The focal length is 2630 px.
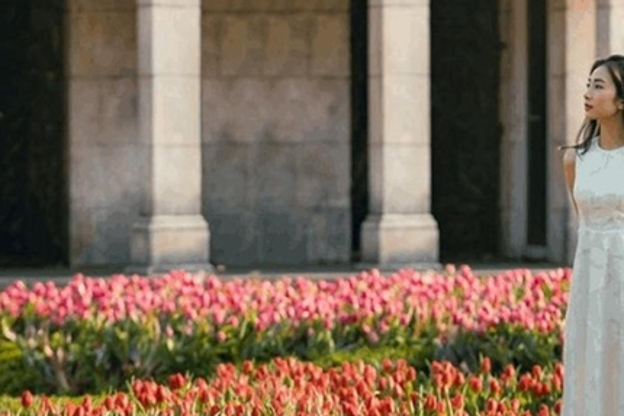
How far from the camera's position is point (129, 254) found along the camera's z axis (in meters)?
25.3

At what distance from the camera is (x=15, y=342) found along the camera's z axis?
17.8m

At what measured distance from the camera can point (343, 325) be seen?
18.2m

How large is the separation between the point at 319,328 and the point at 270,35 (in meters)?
8.60

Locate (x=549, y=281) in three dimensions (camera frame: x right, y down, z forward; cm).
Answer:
(179, 56, 1980)

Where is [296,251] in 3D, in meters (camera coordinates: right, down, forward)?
(-0.15, 0.43, 26.22)

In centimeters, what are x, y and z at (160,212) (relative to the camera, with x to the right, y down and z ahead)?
(-135, 4, 2340)

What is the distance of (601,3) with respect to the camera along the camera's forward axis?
2450cm

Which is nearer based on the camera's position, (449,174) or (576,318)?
(576,318)

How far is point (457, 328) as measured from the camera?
17398mm

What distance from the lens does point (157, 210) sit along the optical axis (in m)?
23.4

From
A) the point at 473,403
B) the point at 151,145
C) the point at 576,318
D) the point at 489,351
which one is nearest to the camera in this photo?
the point at 576,318

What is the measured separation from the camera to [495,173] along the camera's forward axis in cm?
2720

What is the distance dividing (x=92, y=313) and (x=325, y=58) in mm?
8723

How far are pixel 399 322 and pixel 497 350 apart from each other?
1429mm

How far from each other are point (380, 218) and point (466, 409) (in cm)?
966

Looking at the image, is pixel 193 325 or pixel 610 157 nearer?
pixel 610 157

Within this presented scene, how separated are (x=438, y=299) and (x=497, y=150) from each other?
8548 mm

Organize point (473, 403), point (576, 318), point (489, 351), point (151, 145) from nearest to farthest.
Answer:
point (576, 318)
point (473, 403)
point (489, 351)
point (151, 145)

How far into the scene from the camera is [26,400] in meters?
14.2

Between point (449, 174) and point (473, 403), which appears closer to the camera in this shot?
point (473, 403)

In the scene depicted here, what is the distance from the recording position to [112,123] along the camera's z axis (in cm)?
2548

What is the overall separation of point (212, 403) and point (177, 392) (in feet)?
3.55
